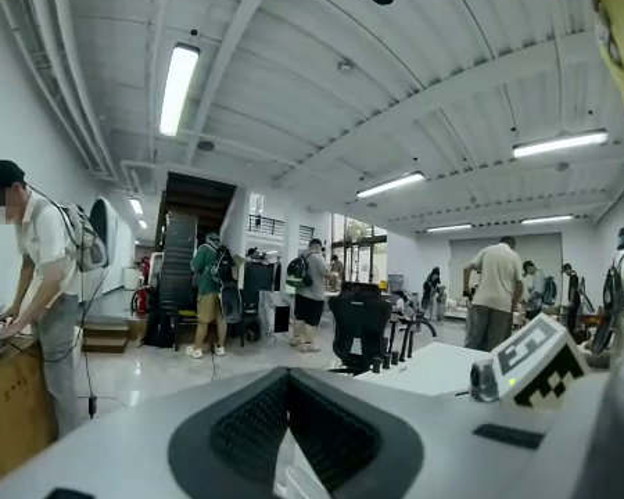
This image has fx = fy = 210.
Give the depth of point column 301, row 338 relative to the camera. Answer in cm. about 288.6 cm
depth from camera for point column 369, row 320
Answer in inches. about 65.0 in
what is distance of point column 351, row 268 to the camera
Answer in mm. about 4954 mm
